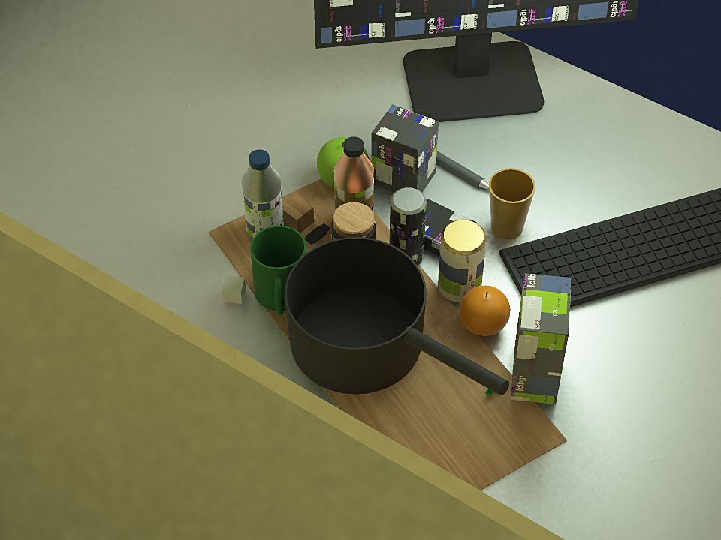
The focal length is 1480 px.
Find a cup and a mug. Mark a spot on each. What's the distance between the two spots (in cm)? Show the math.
Cup: at (510, 202), depth ~ 221.0 cm
Mug: at (275, 253), depth ~ 222.1 cm
Difference in the image plane ~ 36.1 cm
Depth difference = 222.1 - 221.0 = 1.1 cm
Straight-line distance = sqrt(difference in the image plane**2 + depth difference**2) = sqrt(36.1**2 + 1.1**2) = 36.1 cm
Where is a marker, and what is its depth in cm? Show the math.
Pixel: (461, 171)
Opposite edges: (436, 156), (488, 187)
Size in pixels = sqrt((488 - 436)**2 + (187 - 156)**2) = 61 px
Physical size ~ 10.0 cm
Depth = focal length * physical size / size in pixels = 1480 * 10.0 / 61 = 242.6 cm
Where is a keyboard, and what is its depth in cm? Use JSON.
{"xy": [625, 249], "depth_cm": 225.8}
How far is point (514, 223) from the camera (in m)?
2.255
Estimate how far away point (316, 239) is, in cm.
228.2
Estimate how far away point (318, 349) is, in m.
2.046
